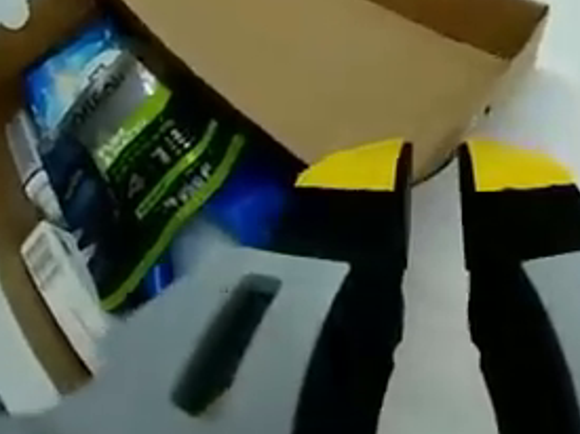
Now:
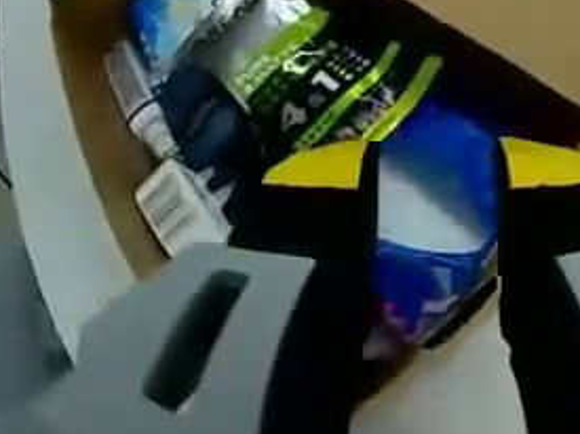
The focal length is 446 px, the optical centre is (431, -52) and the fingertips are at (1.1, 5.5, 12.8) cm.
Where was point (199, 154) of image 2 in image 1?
[73, 217]
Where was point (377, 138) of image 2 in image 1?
[193, 210]
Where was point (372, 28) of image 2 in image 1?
[199, 109]
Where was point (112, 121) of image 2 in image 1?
[10, 185]
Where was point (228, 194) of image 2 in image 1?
[94, 251]
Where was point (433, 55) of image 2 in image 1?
[238, 136]
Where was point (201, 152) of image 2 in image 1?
[74, 215]
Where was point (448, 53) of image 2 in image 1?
[249, 134]
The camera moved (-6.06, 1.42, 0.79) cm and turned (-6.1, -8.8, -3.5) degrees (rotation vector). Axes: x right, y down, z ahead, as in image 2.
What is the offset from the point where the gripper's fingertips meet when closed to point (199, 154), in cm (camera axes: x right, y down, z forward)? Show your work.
In image 1: (73, 217)
Lens distortion: too large to triangulate
Depth ≈ 17.7 cm
Right of the camera ≈ -11.2 cm
Down from the camera ≈ 10.0 cm
Offset = (right, down, depth) − fingertips = (-11.2, 10.0, 17.7) − (1.1, 5.5, 12.8) = (-12.3, 4.5, 4.9) cm
Between the fingers? no
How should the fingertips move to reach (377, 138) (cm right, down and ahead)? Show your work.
In image 1: (193, 210)
Lens distortion: too large to triangulate
Depth ≈ 15.9 cm
Right of the camera ≈ -2.1 cm
Down from the camera ≈ 7.3 cm
Offset = (right, down, depth) − fingertips = (-2.1, 7.3, 15.9) − (1.1, 5.5, 12.8) = (-3.2, 1.8, 3.1) cm
Between the fingers? no
